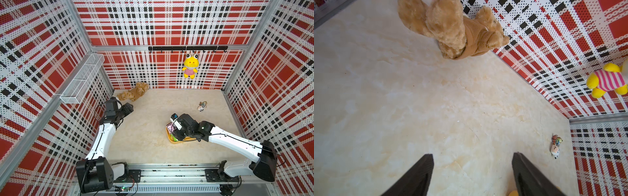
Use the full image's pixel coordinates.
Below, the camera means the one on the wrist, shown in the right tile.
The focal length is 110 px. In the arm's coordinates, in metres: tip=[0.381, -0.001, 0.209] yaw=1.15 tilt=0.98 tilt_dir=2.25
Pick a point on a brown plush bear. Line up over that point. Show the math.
Brown plush bear: at (449, 29)
Where the gripper would land: (423, 148)
Offset right in the picture ≈ -0.014 m, ignoring height (the point only appears right of the landing spot because of the viewpoint)
Offset up in the picture ≈ 0.183 m
Picture right, in the arm's axes = (cos(yaw), sin(yaw)) = (cos(1.15), sin(1.15)) = (0.408, 0.913)
Picture up, in the arm's axes = (-sin(yaw), cos(yaw)) = (-0.913, 0.408)
Move = offset right × picture right + offset up × picture up = -0.014 × (0.408, 0.913) + 0.183 × (-0.913, 0.408) = (-0.173, 0.062) m
Target = tip + move = (0.381, -0.001) + (-0.173, 0.062) = (0.208, 0.061) m
Length of the move = √((-0.173)² + 0.062²) = 0.184 m
Lined up to begin with (within 0.02 m)? 0.184 ≥ 0.02, so no
